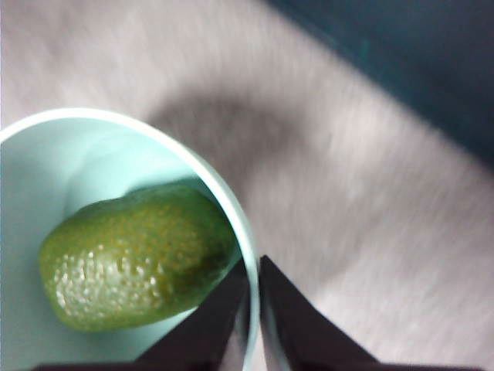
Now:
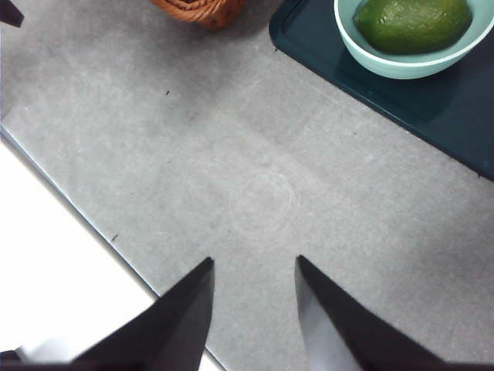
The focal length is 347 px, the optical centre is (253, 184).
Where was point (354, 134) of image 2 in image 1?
[330, 143]
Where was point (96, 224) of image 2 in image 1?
out of view
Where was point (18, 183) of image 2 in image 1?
out of view
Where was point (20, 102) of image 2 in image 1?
out of view
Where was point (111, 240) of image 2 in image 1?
out of view
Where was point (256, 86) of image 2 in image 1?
[135, 37]
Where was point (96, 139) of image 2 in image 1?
out of view
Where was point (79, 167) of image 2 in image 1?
out of view
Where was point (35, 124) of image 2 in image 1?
out of view
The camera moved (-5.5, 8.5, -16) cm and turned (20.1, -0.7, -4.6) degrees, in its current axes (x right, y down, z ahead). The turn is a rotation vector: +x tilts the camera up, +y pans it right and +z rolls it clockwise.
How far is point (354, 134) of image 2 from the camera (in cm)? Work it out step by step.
Same point in image 1: (330, 143)
Lens distortion: small
With the camera's turn undone = (330, 143) rotated by (-20.1, 0.7, 4.6) degrees = (335, 273)
Shift in y = 273 - 134 = 139 px
Pixels from centre = 273 - 184 = 89 px
Depth = (focal length * move down - pixels from centre * move ahead) / shift = (347 * 8.5 - 89 * (-16)) / 139 = (2949.5 - (-1424)) / 139 = 4373.5 / 139 = 31.5 cm
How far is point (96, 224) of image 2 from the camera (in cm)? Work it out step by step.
Same point in image 1: out of view, so can't triangulate
Depth by eye ≈ 35.4 cm
